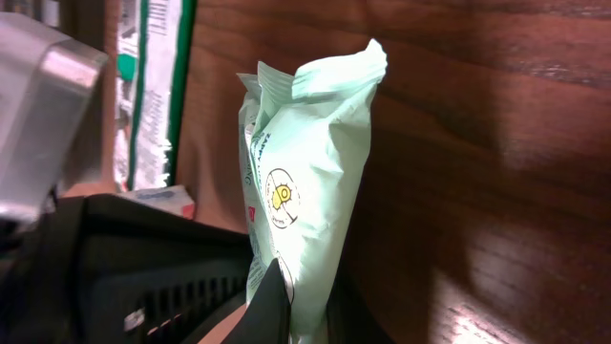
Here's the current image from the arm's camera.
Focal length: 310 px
| the point at <155, 214> compared to the point at <295, 125>, nearer | The point at <295, 125>. |
| depth to the point at <41, 27> | 81 mm. |
| depth to the point at <59, 102> | 74 mm. |
| the point at <534, 207> depth from viewpoint | 77 mm. |
| the point at <313, 128> depth (from camera) | 78 mm. |
| the point at <358, 221> observed depth | 117 mm. |
| dist the point at <41, 27> to the point at <59, 102> | 25 mm. |
